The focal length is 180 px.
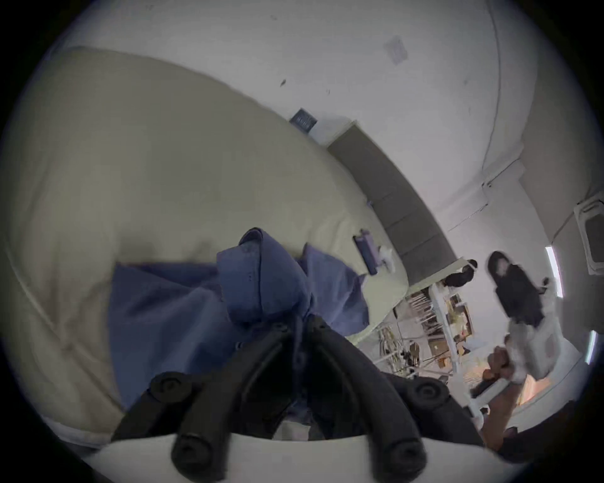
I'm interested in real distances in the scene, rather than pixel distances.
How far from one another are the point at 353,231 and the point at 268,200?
37.4 cm

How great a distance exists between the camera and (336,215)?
0.569 m

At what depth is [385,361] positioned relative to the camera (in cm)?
129.1

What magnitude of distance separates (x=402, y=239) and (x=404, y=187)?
11.58 inches

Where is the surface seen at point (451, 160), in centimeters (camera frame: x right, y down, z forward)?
(245.7, -135.1, 206.4)

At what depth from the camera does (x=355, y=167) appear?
3.453ft

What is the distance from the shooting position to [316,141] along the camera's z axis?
1244 millimetres

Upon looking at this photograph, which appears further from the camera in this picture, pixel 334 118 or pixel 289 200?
pixel 334 118

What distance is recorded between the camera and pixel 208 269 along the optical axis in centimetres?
16.6

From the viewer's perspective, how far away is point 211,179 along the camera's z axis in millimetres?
254

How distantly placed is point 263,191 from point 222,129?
0.692 ft

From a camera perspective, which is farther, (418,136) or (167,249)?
(418,136)

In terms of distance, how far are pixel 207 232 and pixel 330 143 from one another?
1.312 m

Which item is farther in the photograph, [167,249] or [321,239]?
[321,239]

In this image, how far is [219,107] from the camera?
1.355 feet

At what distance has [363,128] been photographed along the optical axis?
1253 millimetres

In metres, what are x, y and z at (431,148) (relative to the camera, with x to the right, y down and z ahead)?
(1.639, -1.194, 1.681)

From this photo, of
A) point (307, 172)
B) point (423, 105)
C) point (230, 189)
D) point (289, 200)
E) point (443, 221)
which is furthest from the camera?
point (443, 221)

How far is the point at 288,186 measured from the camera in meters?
0.439

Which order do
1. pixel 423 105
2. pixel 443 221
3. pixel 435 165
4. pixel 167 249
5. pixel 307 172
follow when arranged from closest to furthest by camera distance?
pixel 167 249 → pixel 307 172 → pixel 423 105 → pixel 435 165 → pixel 443 221

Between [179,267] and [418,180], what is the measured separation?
306.2cm

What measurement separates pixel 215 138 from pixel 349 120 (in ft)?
4.063

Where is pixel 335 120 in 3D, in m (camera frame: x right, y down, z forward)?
(0.247, -0.913, 1.121)
